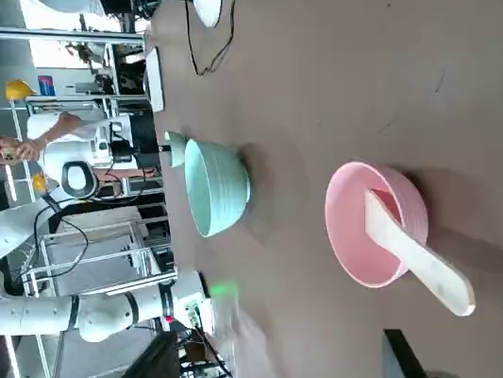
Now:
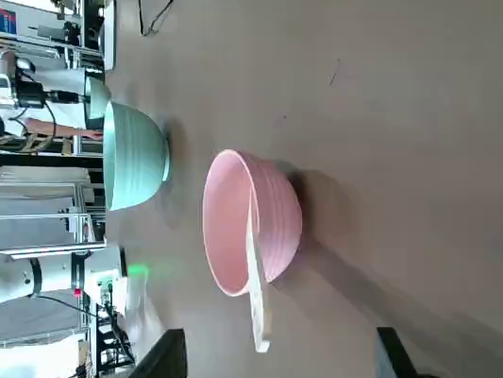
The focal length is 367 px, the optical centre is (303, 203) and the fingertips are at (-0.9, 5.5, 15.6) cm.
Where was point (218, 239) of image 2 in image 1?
[344, 241]
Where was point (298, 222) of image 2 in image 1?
[425, 214]
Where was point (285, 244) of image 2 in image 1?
[422, 234]
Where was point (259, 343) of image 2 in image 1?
[465, 310]
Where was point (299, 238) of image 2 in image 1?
[427, 229]
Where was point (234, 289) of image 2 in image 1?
[377, 281]
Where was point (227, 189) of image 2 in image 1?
[348, 196]
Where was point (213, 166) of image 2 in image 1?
[335, 179]
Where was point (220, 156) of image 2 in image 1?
[342, 169]
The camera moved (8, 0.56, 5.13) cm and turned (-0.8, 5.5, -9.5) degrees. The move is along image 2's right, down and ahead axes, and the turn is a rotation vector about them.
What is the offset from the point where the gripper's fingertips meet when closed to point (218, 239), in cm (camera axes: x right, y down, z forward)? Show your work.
Match in image 1: (344, 241)
Lens distortion: small
Corrected for the turn = (344, 241) rotated by (0.8, -5.5, 9.5) degrees = (302, 239)
Disparity in x = 302 − 218 = 84 px
Pixels from centre = 302 − 303 = -1 px
Depth = (focal length × move right − pixels from centre × move ahead) ÷ disparity = (367 × 8 − (-1) × 5.13) ÷ 84 = (2936 − (-5.13)) ÷ 84 = 2941.13 ÷ 84 = 35.0 cm
Right of the camera = (x − centre x) × depth ÷ focal length = (218 − 303) × 35.0 ÷ 367 = -8.1 cm
Down from the camera = (y − centre y) × depth ÷ focal length = (239 − 203) × 35.0 ÷ 367 = 3.4 cm
Offset = (right, down, depth) − fingertips = (-8.1, 3.4, 35.0) − (-0.9, 5.5, 15.6) = (-7.2, -2.1, 19.4) cm
Between the fingers? no
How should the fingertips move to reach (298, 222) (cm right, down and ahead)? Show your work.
Match in image 1: (425, 214)
Lens distortion: small
Corrected for the turn = (425, 214) rotated by (0.8, -5.5, 9.5) degrees = (384, 225)
Disparity in x = 384 − 298 = 86 px
Pixels from centre = 384 − 303 = 81 px
Depth = (focal length × move right − pixels from centre × move ahead) ÷ disparity = (367 × 8 − 81 × 5.13) ÷ 86 = (2936 − 415.53) ÷ 86 = 2520.47 ÷ 86 = 29.3 cm
Right of the camera = (x − centre x) × depth ÷ focal length = (298 − 303) × 29.3 ÷ 367 = -0.4 cm
Down from the camera = (y − centre y) × depth ÷ focal length = (222 − 203) × 29.3 ÷ 367 = 1.5 cm
Offset = (right, down, depth) − fingertips = (-0.4, 1.5, 29.3) − (-0.9, 5.5, 15.6) = (0.5, -4.0, 13.7) cm
Between the fingers? no
